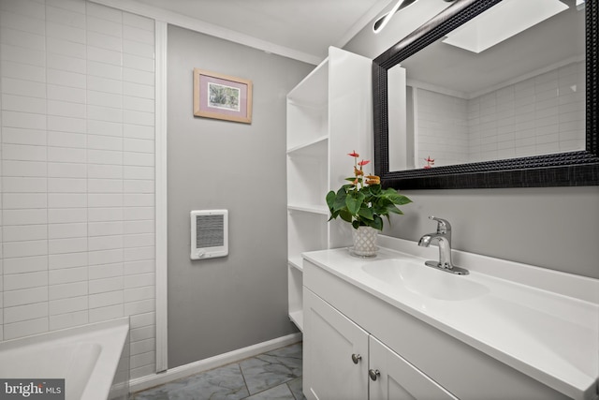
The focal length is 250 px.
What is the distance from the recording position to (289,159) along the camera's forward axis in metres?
1.90

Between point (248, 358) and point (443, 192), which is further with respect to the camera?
point (248, 358)

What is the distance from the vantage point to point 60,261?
1.34 m

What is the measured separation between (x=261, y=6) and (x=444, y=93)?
1.15m

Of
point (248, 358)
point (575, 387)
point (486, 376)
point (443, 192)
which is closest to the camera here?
point (575, 387)

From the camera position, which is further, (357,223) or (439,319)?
(357,223)

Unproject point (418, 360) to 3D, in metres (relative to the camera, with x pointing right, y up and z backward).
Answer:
(0.31, -0.42, -0.67)

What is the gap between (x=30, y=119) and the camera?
4.17ft

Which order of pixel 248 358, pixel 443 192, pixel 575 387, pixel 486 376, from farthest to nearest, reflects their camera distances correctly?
pixel 248 358 > pixel 443 192 > pixel 486 376 > pixel 575 387

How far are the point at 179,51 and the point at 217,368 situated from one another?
2.04 metres

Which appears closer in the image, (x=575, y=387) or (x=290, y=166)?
(x=575, y=387)

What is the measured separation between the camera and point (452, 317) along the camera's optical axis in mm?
619

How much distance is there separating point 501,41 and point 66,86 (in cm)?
199

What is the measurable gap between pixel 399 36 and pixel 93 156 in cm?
178

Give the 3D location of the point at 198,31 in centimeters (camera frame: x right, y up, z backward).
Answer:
(-64, 107, -161)

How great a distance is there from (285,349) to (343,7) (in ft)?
7.55

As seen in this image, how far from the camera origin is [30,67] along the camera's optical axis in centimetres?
127

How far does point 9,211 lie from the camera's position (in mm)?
1243

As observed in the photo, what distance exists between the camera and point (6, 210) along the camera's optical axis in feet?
4.06

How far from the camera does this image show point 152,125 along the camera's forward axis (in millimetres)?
1513

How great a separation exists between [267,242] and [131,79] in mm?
1301

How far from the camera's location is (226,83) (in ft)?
5.53

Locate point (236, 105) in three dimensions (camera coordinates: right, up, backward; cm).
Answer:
(-43, 64, -171)
